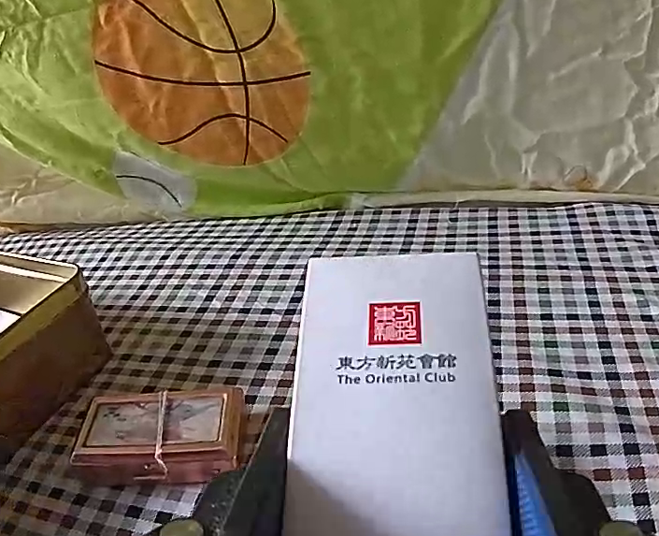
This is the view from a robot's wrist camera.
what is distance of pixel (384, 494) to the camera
9.5 cm
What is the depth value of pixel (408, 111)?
36.8 cm
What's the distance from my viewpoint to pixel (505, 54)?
34.1 cm
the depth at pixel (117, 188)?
44.7 cm
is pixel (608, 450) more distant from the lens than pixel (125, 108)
No
